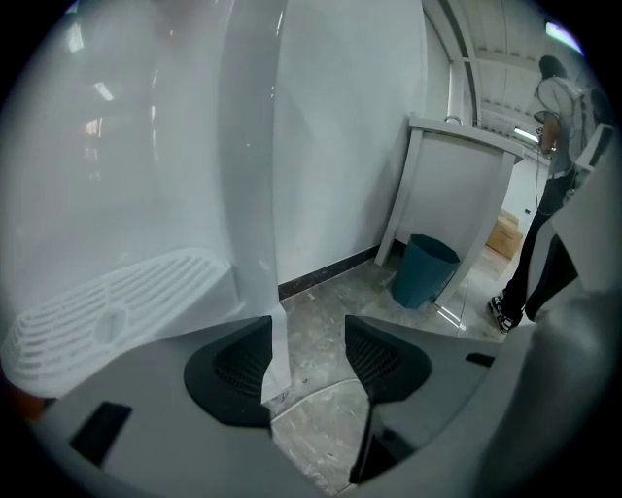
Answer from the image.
Checking: how far is the teal bin near (425, 270) from my camera right now in cm?
The teal bin near (425, 270) is at a depth of 46.2cm.

Find the depth of pixel (312, 237). (in cm)
The camera depth at pixel (312, 237) is 50.8cm.

Can you estimate how far pixel (298, 377) is from the teal bin near (425, 270) in cm?
Between the teal bin near (425, 270) and pixel (298, 377), the distance is 56.0cm.

